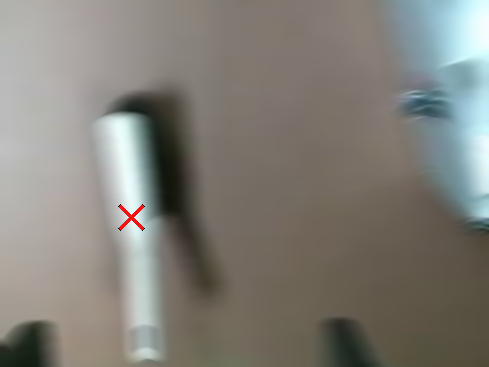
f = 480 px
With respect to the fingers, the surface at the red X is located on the left.
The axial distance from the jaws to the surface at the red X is 35.9 centimetres.
